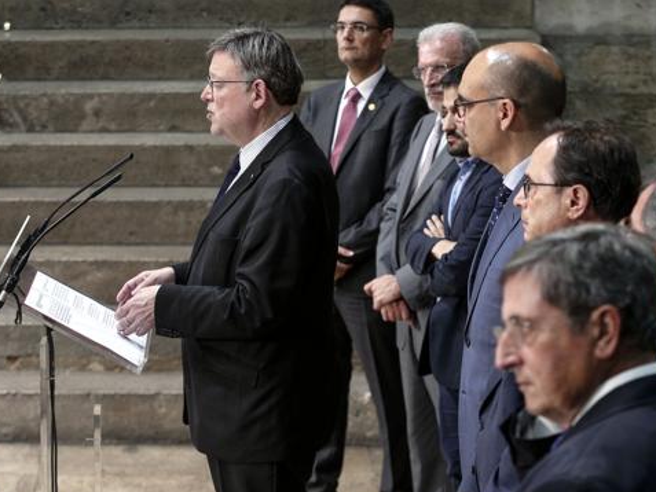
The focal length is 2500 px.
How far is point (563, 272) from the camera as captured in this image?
144 inches

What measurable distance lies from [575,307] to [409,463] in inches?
227

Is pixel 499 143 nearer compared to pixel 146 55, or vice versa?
pixel 499 143

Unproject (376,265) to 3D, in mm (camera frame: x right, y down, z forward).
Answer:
(176, 73, 9129)

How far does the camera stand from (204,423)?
687cm

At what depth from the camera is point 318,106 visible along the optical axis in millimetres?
9745

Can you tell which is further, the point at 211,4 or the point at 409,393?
the point at 211,4

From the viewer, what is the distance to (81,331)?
270 inches

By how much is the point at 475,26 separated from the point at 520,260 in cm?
967

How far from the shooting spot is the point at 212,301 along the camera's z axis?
667 cm

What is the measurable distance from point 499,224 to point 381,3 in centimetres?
384

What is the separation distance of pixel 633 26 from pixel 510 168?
275 inches

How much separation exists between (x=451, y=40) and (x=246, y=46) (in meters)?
1.79

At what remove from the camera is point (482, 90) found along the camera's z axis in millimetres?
6270

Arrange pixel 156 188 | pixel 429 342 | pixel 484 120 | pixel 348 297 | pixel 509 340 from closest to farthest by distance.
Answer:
pixel 509 340 → pixel 484 120 → pixel 429 342 → pixel 348 297 → pixel 156 188

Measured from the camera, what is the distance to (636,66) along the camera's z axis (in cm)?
1305

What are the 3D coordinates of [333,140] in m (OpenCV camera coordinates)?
(0.02, -0.40, 9.53)

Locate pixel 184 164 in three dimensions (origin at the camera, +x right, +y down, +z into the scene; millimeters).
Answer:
(-700, -400, 12245)

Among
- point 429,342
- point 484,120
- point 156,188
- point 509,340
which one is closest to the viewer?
point 509,340

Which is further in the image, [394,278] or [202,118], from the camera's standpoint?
[202,118]

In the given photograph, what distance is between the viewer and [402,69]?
12751mm

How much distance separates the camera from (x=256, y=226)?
6655 mm

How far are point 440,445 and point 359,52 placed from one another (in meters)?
1.76
